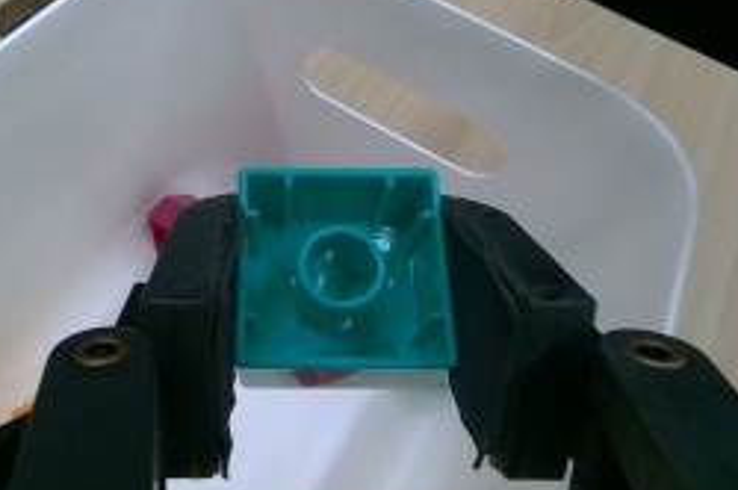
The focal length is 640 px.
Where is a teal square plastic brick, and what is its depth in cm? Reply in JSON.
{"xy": [340, 275], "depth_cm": 9.1}
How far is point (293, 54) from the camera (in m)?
0.246
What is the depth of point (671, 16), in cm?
75.2
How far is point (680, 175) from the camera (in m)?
0.174
